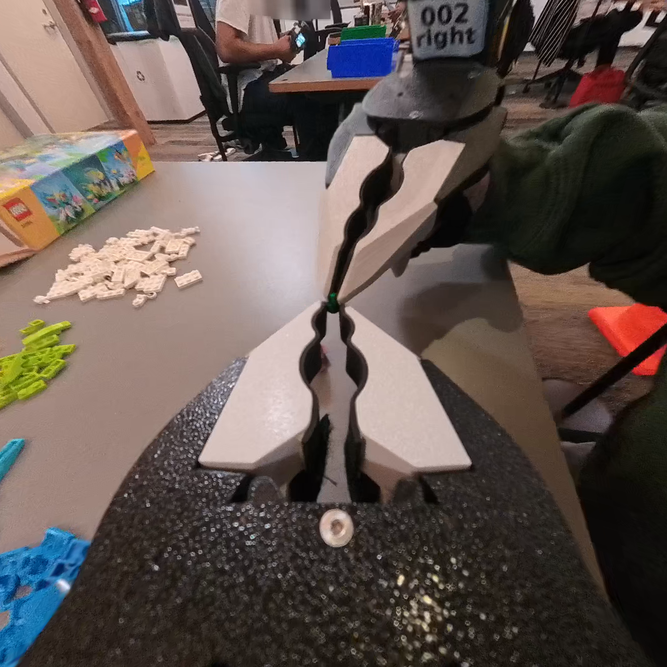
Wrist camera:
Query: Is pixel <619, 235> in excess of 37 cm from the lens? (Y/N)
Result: N.
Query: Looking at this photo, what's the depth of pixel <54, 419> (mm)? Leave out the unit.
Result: 195
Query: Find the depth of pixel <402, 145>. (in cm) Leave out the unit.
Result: 16.6
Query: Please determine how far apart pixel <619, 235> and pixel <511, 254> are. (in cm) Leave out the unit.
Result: 6.0
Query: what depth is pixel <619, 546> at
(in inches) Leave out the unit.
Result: 5.9
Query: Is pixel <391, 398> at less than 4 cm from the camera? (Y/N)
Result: N.
